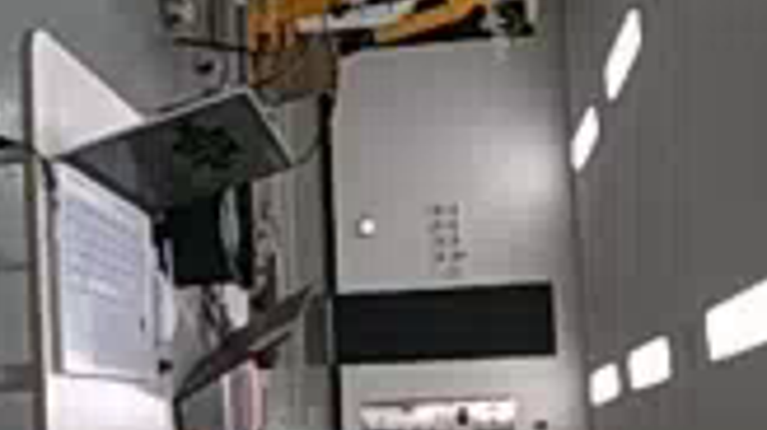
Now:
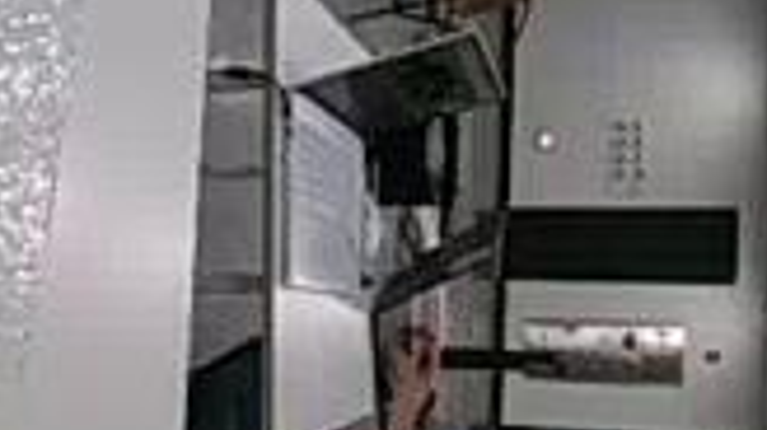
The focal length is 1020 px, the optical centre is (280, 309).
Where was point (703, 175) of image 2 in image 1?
[518, 252]
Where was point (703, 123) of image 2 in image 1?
[513, 204]
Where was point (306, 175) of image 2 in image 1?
[77, 250]
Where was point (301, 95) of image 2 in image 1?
[66, 165]
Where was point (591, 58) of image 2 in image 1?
[403, 145]
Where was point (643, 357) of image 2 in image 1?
out of view
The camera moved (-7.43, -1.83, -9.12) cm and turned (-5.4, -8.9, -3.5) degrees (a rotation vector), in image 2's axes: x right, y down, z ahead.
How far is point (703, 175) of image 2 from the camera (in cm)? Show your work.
In image 1: (518, 252)
Lens distortion: small
With the camera's turn undone = (518, 252) rotated by (5.4, 8.9, 3.5) degrees = (702, 170)
Shift in y = 170 - 175 = -5 px, too small to triangulate
Depth by eye ≈ 739.9 cm
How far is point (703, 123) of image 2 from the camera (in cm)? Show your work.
In image 1: (513, 204)
Lens distortion: small
With the camera's turn undone = (513, 204) rotated by (5.4, 8.9, 3.5) degrees = (702, 118)
Shift in y = 118 - 123 = -5 px, too small to triangulate
Depth by eye ≈ 738.1 cm
